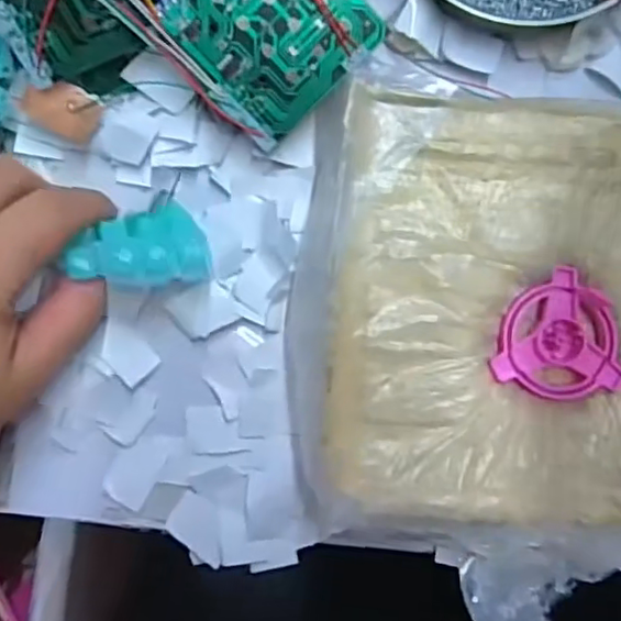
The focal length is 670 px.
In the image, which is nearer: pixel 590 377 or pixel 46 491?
pixel 590 377

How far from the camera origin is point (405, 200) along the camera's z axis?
279 millimetres

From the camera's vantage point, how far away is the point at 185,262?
0.274 meters

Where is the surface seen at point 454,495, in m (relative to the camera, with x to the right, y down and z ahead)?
(0.058, 0.073, 0.271)

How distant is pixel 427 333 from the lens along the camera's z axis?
281mm

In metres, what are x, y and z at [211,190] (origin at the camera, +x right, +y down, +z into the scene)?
(-0.045, -0.056, 0.307)

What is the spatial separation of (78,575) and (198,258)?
0.404 metres

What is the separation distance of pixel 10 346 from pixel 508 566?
206 millimetres

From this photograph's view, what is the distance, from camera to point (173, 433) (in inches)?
12.19

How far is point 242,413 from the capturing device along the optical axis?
308 mm

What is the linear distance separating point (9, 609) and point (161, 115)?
19.72 inches

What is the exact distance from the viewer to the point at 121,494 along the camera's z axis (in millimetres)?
312

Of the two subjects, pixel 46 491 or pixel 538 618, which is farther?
pixel 46 491

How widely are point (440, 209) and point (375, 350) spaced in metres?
0.066

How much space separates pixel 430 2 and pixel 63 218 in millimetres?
182

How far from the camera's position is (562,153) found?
0.903 feet

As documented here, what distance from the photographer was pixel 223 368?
0.309m

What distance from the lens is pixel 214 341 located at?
310 mm

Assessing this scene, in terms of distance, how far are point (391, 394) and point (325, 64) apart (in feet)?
0.465

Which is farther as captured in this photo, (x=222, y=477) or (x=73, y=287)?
(x=222, y=477)

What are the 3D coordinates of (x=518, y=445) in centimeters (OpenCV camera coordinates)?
(8.6, 5.5, 27.8)
